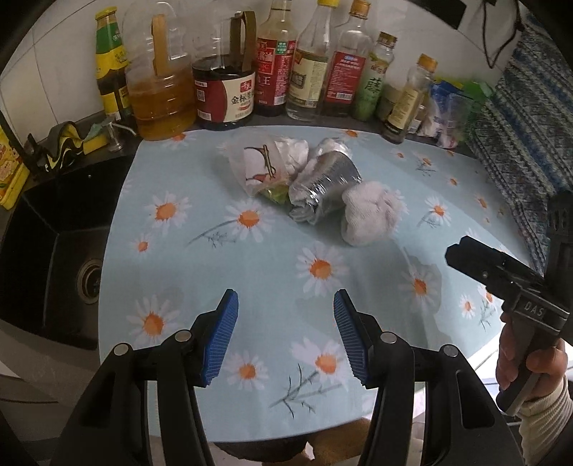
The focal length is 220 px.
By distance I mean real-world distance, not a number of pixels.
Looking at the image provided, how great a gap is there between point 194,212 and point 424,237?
0.311 meters

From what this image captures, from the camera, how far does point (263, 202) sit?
0.870 ft

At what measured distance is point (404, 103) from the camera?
11.98 inches

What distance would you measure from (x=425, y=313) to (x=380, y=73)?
40.9 cm

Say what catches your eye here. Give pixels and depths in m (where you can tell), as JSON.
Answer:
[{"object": "clear plastic bag", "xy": [260, 168]}, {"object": "crushed foil wrapper", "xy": [323, 182], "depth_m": 0.224}]

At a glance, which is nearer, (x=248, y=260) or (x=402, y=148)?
(x=248, y=260)

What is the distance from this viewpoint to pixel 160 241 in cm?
22.4

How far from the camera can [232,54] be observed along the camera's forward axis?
22.6 centimetres

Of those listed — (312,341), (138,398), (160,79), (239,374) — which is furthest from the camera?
(160,79)

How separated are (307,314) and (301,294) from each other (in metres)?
0.021

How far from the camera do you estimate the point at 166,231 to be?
0.754 ft

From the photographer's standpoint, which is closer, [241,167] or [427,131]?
[241,167]

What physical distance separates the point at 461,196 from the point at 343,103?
0.305 m

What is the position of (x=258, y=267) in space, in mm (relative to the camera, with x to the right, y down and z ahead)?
(-31, 28, 226)

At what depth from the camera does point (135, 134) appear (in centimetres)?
29.4

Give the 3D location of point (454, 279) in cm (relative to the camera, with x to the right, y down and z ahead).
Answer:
(24.4, 5.7, 25.1)

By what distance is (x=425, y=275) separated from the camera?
24.7cm

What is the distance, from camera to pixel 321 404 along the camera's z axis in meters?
0.167
